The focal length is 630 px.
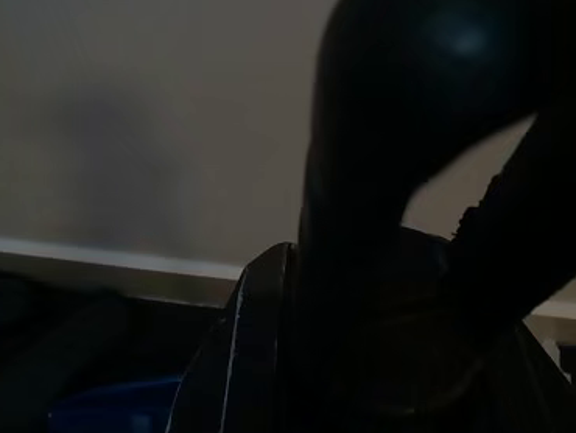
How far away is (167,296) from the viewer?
2.520 ft

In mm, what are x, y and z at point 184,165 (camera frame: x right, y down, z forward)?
(-85, -42, 522)

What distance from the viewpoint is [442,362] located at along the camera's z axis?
2.82 inches

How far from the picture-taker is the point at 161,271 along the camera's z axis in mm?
719

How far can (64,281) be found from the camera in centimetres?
76.8

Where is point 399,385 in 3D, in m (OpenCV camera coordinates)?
(0.012, 0.018, 0.071)

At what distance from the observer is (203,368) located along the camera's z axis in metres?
0.074

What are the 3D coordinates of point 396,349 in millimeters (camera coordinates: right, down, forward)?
(12, 15, 72)

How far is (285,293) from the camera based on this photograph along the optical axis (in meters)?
0.083

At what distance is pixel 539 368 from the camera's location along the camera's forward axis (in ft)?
0.238

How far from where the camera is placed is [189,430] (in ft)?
0.222

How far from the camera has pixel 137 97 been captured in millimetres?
453
